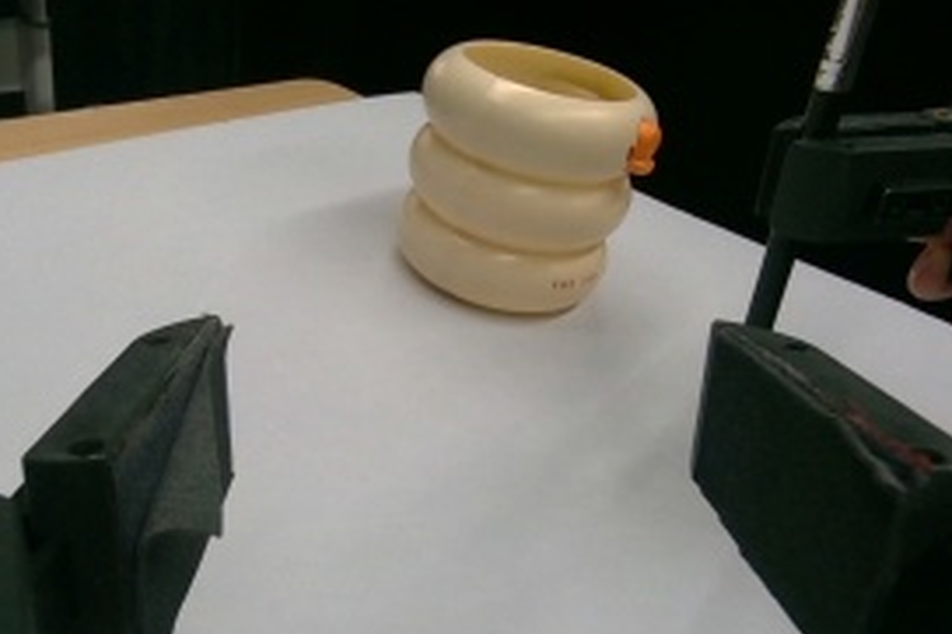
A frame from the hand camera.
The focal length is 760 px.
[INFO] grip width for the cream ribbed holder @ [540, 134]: 0.095 m.
